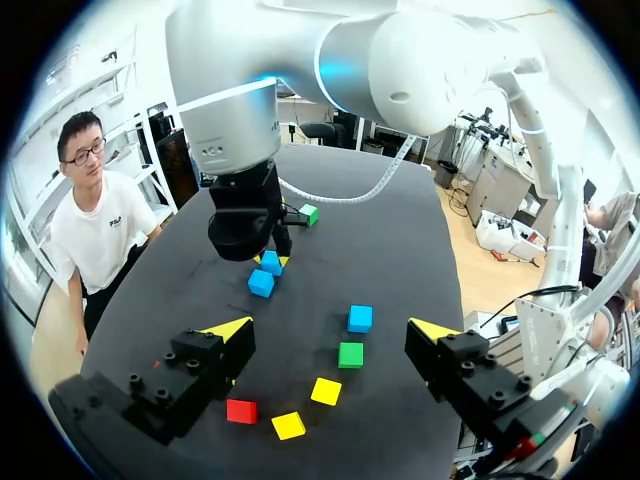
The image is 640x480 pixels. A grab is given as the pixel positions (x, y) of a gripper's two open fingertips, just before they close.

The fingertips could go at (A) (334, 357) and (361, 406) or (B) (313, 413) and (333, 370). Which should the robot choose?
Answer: B

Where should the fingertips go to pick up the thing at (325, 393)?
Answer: [[306, 386], [344, 397]]

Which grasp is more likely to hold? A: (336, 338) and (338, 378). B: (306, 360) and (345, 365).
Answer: A

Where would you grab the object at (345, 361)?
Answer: [[329, 357], [367, 357]]

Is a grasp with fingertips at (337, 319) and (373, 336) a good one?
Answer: Yes

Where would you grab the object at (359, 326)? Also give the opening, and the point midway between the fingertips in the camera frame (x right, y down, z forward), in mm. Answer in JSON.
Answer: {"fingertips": [[340, 320], [375, 323]], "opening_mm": 52, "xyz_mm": [42, 114, 293]}

